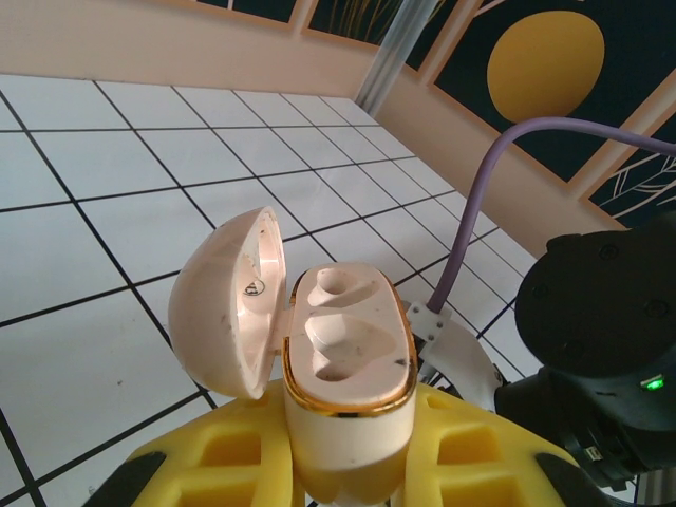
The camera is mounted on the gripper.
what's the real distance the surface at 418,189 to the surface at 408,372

~64.0 cm

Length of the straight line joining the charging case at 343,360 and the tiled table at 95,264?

~30.2 cm

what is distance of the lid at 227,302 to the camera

~6.2 cm

